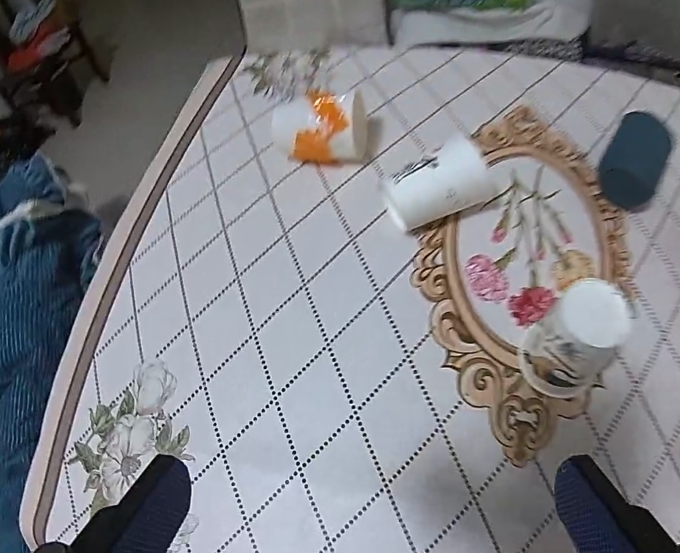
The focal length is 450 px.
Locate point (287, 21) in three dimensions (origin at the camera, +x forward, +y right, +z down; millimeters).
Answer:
(1131, -157, -728)

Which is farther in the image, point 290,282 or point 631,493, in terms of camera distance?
point 290,282

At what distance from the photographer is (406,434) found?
13.00 inches

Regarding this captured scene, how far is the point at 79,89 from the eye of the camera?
6.640ft

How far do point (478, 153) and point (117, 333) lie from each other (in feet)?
1.260

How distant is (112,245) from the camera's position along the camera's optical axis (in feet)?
1.545

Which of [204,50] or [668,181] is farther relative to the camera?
[204,50]

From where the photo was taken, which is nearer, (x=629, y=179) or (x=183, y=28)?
(x=629, y=179)

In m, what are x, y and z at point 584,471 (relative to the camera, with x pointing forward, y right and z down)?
(0.088, 0.058, 0.045)

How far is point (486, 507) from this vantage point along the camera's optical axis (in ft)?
0.957

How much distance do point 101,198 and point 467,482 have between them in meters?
1.755

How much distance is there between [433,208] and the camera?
15.32 inches

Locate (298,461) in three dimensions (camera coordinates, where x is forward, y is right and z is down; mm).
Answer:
(330, -34, 143)

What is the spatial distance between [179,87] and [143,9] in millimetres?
1386

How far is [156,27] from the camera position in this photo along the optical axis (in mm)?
2360

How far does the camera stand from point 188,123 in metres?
0.562

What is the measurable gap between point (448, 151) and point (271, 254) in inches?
7.49

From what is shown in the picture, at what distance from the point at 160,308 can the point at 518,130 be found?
0.436 metres

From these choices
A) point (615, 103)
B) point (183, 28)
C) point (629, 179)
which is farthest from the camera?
point (183, 28)

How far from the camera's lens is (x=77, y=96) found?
6.418ft

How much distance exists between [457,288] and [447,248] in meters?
0.043

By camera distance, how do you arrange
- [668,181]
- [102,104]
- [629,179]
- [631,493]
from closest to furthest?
[631,493]
[629,179]
[668,181]
[102,104]

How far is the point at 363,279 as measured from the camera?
1.327 feet
